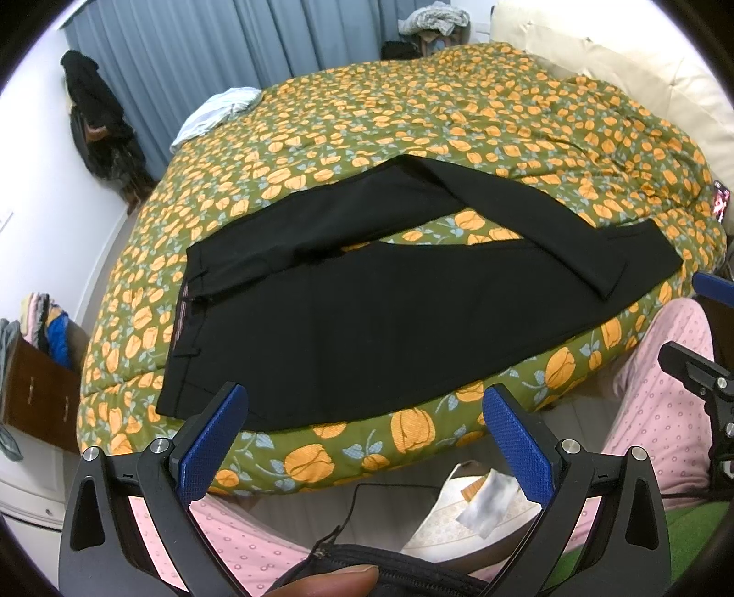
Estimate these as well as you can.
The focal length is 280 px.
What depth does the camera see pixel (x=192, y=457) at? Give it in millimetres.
63 millimetres from the camera.

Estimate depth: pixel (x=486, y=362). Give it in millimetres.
Close to 286 millimetres.

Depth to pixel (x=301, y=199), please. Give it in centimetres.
Roughly 49.6 centimetres from the viewpoint.

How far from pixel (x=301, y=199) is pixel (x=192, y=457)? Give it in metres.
It comes to 0.499 metres.

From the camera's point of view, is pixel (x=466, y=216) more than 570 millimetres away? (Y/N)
N

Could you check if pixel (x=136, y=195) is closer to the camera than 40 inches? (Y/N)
N

